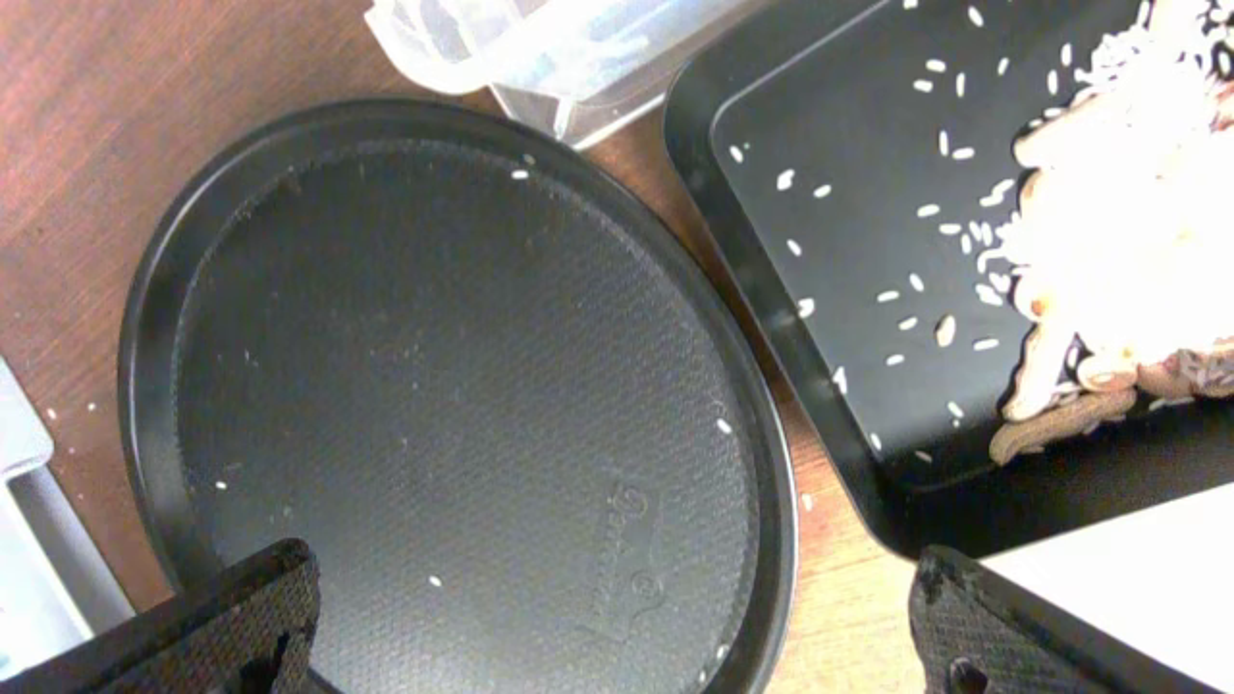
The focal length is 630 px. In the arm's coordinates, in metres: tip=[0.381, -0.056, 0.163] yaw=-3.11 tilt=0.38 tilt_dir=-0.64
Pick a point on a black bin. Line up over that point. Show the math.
Black bin: pixel (849, 232)
Going straight down, the gripper lands at: (732, 363)
Error right in the image ~ 0.039 m
Error up in the image ~ 0.049 m
Image right, in the arm's axes = (cos(yaw), sin(yaw)) = (cos(-3.11), sin(-3.11)) = (-1.000, -0.032)
Image up, in the arm's axes = (-sin(yaw), cos(yaw)) = (0.032, -1.000)
Move = error right * image right + error up * image up = 0.039 * (-1.000, -0.032) + 0.049 * (0.032, -1.000) = (-0.037, -0.050) m
Goal = tip + move = (0.381, -0.056) + (-0.037, -0.050) = (0.344, -0.106) m
Distance to move = sqrt((-0.037)**2 + (-0.050)**2) = 0.062 m
Lined up before moving (within 0.02 m)? 0.062 >= 0.02, so no
